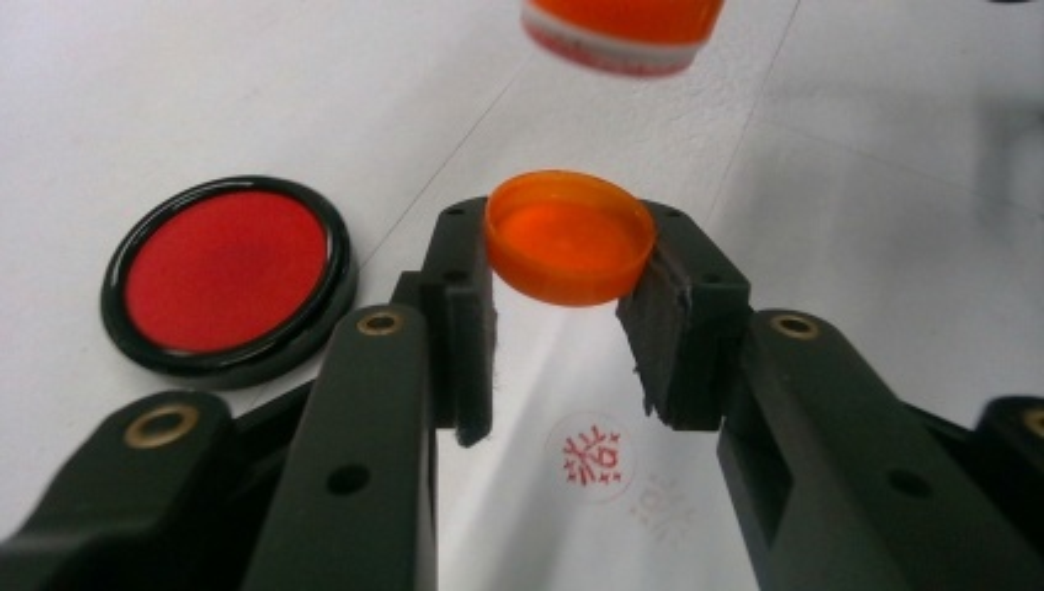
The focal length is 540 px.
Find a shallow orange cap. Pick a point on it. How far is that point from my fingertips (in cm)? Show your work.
Where the fingertips would meet: at (545, 272), depth ~ 10.8 cm
Shallow orange cap: at (570, 230), depth ~ 8.1 cm
Forward = object depth - fingertip depth = 8.1 - 10.8 = -2.7 cm
Right of the fingertips ~ 0.3 cm
Down from the fingertips ~ -0.5 cm
Distance = sqrt(forward**2 + right**2 + down**2) = sqrt((-2.7)**2 + 0.3**2 + (-0.5)**2) = 2.8 cm
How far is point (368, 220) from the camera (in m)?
0.180
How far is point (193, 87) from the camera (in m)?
0.212
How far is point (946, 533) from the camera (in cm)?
4.1
